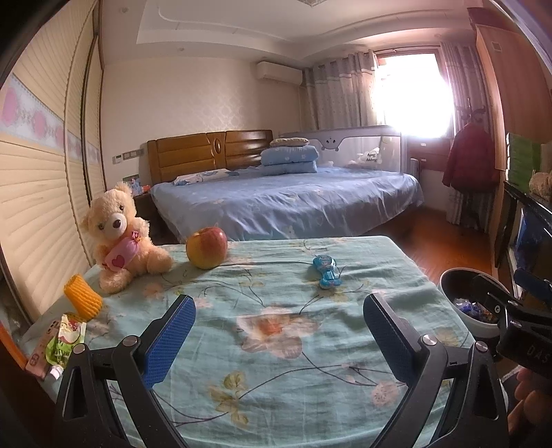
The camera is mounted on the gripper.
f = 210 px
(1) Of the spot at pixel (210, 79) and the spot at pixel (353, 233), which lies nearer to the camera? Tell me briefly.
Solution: The spot at pixel (353, 233) is closest.
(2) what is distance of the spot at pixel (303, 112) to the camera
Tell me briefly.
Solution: It's about 306.7 cm away.
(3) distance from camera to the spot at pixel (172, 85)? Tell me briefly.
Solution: That's 184.4 cm.
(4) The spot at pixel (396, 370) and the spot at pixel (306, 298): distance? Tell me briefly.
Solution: About 25.7 cm, straight-line.
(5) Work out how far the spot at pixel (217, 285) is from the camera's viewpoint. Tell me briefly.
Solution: That's 36.6 cm.
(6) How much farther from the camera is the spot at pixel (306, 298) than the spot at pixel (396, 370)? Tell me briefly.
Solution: Roughly 25.4 cm.
